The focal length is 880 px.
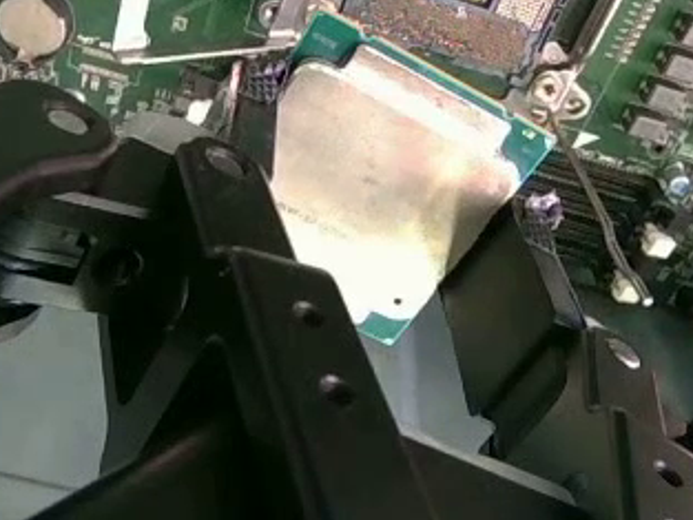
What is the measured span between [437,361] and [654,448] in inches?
6.37

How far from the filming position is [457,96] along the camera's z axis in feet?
0.477

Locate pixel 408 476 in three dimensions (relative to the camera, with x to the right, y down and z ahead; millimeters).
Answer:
(5, 18, 76)

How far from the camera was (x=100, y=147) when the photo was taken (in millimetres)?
106

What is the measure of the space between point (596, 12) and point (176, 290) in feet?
0.606

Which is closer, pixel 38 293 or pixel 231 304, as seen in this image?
pixel 231 304

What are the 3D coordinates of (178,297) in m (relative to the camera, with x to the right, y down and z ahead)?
(-0.020, 0.004, 0.104)

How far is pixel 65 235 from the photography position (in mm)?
107

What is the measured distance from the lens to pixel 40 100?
10.7 centimetres

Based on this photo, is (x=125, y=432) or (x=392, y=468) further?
(x=125, y=432)

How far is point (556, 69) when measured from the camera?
254mm

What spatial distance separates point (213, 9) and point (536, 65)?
95mm

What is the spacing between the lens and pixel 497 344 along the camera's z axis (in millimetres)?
138

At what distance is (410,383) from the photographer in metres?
0.253

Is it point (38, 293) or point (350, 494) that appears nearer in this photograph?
point (350, 494)

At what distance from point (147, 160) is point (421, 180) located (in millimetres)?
49

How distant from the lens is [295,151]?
0.475ft

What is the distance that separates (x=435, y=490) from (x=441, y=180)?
6.9 cm

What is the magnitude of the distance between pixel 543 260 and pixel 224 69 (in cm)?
14.9

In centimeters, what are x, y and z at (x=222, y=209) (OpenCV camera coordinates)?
(-1.5, -0.6, 10.7)

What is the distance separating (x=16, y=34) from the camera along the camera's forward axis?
0.247m
